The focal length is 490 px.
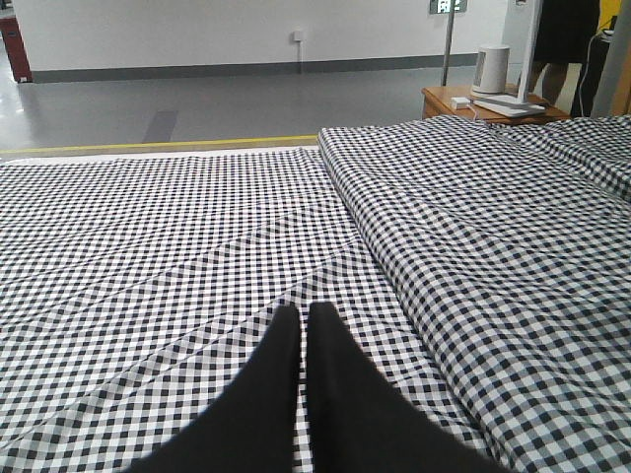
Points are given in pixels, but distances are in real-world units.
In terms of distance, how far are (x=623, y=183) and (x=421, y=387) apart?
728 mm

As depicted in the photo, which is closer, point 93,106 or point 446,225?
point 446,225

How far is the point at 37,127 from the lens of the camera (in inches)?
135.88

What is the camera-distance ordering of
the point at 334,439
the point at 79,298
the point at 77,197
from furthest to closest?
the point at 77,197 → the point at 79,298 → the point at 334,439

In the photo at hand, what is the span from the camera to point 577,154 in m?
1.210

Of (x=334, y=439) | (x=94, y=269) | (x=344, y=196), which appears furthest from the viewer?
(x=344, y=196)

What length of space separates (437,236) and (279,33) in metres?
4.179

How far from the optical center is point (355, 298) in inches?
32.92

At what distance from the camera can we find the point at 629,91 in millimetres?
1546

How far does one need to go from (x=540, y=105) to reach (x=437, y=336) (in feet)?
4.722

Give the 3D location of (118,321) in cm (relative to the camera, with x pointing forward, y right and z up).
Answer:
(79.4, -30.1, -17.1)

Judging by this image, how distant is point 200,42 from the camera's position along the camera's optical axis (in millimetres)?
4588

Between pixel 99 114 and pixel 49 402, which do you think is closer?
pixel 49 402

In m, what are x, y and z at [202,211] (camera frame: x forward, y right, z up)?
(1.132, -0.236, 0.012)

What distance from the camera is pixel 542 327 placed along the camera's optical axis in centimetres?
62.7

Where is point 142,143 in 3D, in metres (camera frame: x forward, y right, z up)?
(3.101, -1.028, 0.466)

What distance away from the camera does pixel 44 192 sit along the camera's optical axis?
48.84 inches

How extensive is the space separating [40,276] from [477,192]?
34.03 inches

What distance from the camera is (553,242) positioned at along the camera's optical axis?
80.3 centimetres

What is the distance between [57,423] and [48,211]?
67.0 cm

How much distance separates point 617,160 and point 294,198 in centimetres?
76.5

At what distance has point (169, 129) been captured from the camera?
3.332 metres

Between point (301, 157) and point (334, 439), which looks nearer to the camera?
point (334, 439)
